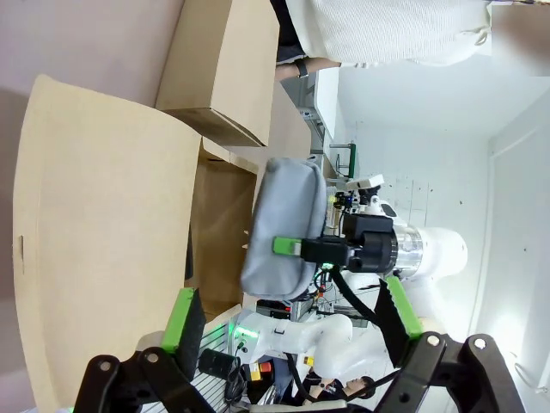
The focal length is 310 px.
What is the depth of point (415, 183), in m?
3.225
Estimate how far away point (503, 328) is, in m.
2.168
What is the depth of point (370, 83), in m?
2.619
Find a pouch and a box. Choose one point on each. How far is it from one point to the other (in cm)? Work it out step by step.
Pouch: pixel (284, 216), depth ≈ 42.2 cm
Box: pixel (219, 249), depth ≈ 52.5 cm
Difference in the image plane ≈ 12.2 cm
Depth difference = 52.5 - 42.2 = 10.3 cm
Distance = √(difference in the image plane² + depth difference²) = √(12.2² + 10.3²) = 16.0 cm
